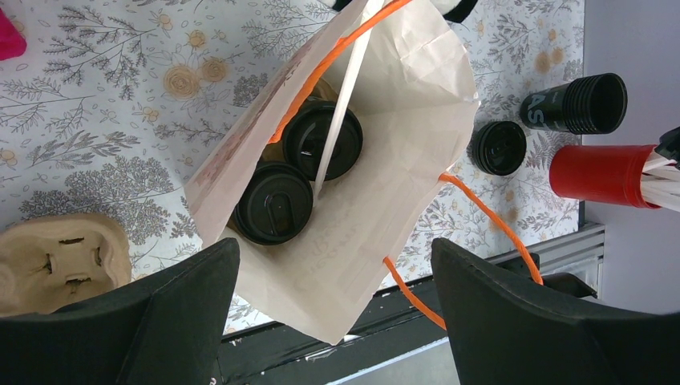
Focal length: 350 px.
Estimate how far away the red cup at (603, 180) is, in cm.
63.1
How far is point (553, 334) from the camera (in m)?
0.065
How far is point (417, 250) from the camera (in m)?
0.579
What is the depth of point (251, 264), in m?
0.247
